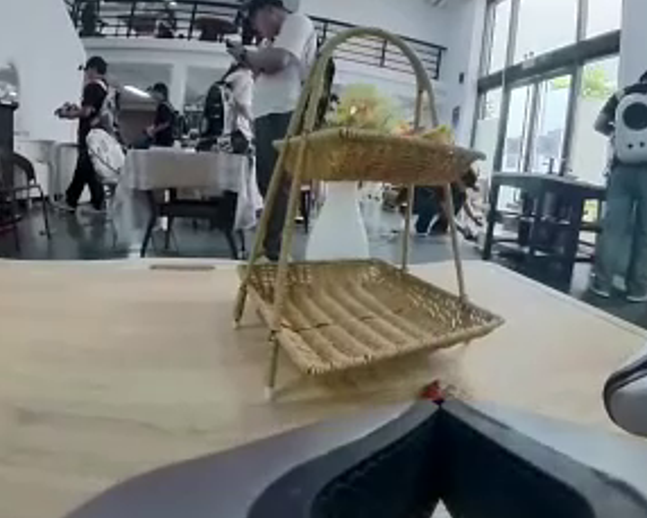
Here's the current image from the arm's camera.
From the camera's viewpoint, the closer of pixel [514, 331] and pixel [188, 10] is pixel [514, 331].
Pixel [555, 347] has a depth from the camera of 0.36 m.
A string stretched from pixel [587, 116] to pixel [514, 331] would measure 4.37 m.
